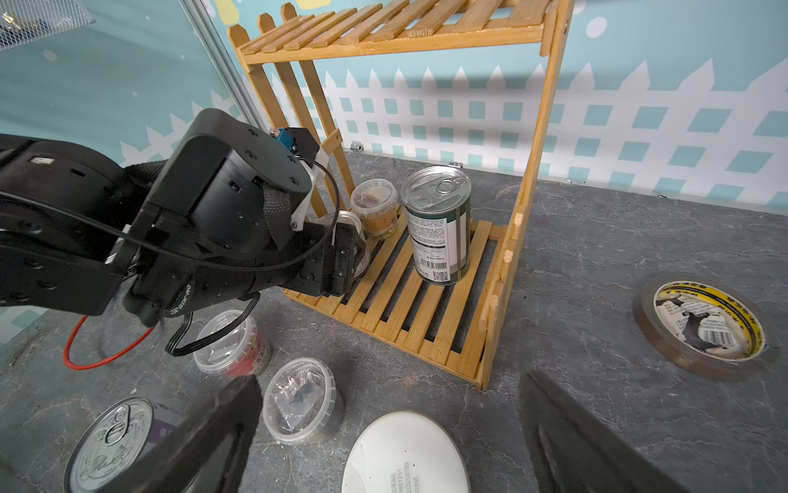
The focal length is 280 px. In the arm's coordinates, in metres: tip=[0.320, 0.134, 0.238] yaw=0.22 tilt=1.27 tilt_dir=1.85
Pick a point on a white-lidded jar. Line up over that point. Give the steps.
White-lidded jar: at (405, 452)
Spot straight below the gripper: (425, 468)
Error right in the image ≈ -0.012 m
Error up in the image ≈ 0.009 m
Image right, in the arm's axes = (cos(yaw), sin(yaw)) = (cos(0.22), sin(0.22)) = (0.976, 0.218)
Image up, in the arm's axes = (-sin(yaw), cos(yaw)) = (-0.218, 0.976)
Move = error right × image right + error up × image up = -0.012 × (0.976, 0.218) + 0.009 × (-0.218, 0.976) = (-0.014, 0.006) m
New position = tip + move = (0.320, 0.134) + (-0.014, 0.006) = (0.306, 0.140) m
Distance to move = √((-0.014)² + 0.006²) = 0.015 m
Lined up already (within 0.02 m)? 0.015 < 0.02, so yes
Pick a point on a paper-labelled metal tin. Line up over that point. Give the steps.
Paper-labelled metal tin: at (439, 226)
Spot straight below the gripper: (425, 468)
Error right in the image ≈ 0.033 m
Error up in the image ≈ 0.189 m
Image right, in the arm's axes = (cos(yaw), sin(yaw)) = (cos(0.22), sin(0.22)) = (0.976, 0.218)
Image up, in the arm's axes = (-sin(yaw), cos(yaw)) = (-0.218, 0.976)
Move = error right × image right + error up × image up = 0.033 × (0.976, 0.218) + 0.189 × (-0.218, 0.976) = (-0.009, 0.192) m
New position = tip + move = (0.320, 0.134) + (-0.009, 0.192) = (0.311, 0.326) m
Distance to move = √((-0.009)² + 0.192²) = 0.192 m
Lined up already (within 0.02 m)? 0.192 ≥ 0.02, so no
